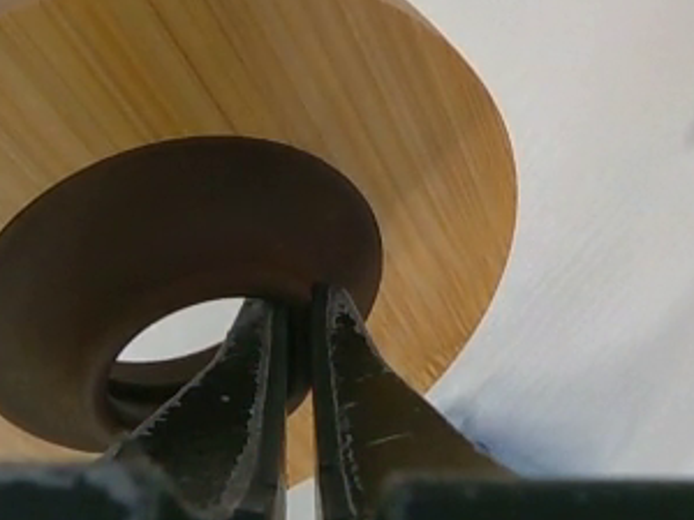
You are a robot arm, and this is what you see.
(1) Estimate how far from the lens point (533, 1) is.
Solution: Its depth is about 27.2 cm.
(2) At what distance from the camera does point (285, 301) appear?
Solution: Looks like 13.3 cm.
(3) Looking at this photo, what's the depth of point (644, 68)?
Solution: Looks like 29.6 cm.
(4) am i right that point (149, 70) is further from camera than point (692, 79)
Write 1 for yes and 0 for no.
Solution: 0
